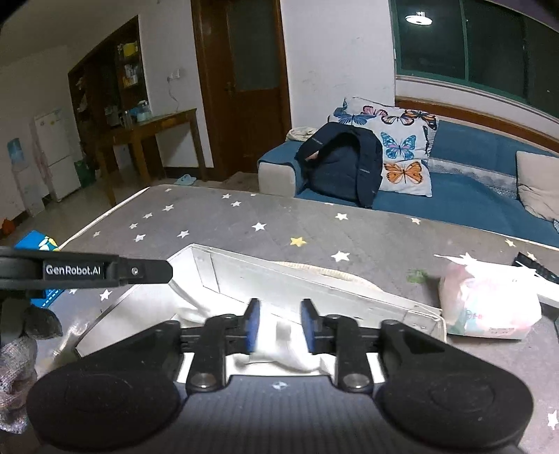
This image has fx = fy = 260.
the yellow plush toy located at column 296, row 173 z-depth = Not in frame.
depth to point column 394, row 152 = 1.3 m.
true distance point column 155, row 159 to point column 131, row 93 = 1.0 m.
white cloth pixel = column 283, row 353
